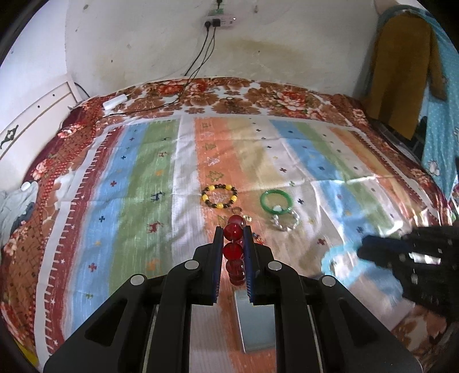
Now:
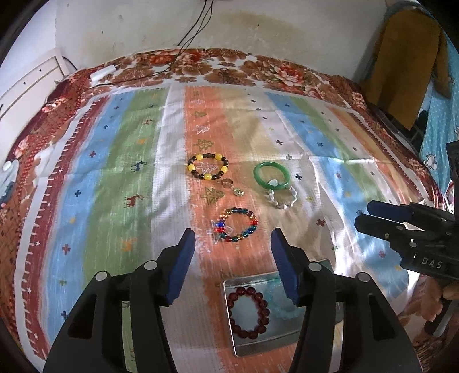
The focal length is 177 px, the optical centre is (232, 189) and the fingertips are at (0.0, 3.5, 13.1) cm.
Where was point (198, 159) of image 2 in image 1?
[211, 189]
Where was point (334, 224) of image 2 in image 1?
[334, 242]
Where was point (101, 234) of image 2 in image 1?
[126, 256]
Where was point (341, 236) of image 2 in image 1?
[340, 253]
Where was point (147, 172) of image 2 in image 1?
[165, 202]
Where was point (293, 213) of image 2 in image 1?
[295, 234]
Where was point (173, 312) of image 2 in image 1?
[193, 320]
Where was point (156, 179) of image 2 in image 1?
[174, 209]
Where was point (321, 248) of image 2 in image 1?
[321, 264]
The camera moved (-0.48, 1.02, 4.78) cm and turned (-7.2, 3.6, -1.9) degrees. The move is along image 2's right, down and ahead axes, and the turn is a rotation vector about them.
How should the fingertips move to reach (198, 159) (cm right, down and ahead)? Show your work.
In image 1: (211, 189)
Lens distortion: small
With the camera's turn undone = (211, 189) rotated by (7.2, -3.6, 1.9) degrees = (200, 166)
Disparity in y = 166 - 159 = 7 px, too small to triangulate
Depth by eye ≈ 35.3 cm
Right of the camera ≈ -6.9 cm
Down from the camera ≈ -6.2 cm
From the fingertips = (right, down, depth) - fingertips = (-6.9, -6.2, 35.3) - (0.0, 3.5, 13.1) = (-6.9, -9.7, 22.2) cm
If I closed now, would that point be between the fingertips? no
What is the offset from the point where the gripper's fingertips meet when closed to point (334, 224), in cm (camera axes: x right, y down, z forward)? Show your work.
In image 1: (334, 242)
Lens distortion: too large to triangulate
Depth by eye ≈ 29.9 cm
Right of the camera ≈ 20.0 cm
Down from the camera ≈ 6.8 cm
From the fingertips = (right, down, depth) - fingertips = (20.0, 6.8, 29.9) - (0.0, 3.5, 13.1) = (20.0, 3.3, 16.8) cm
If I closed now, would that point be between the fingertips? no
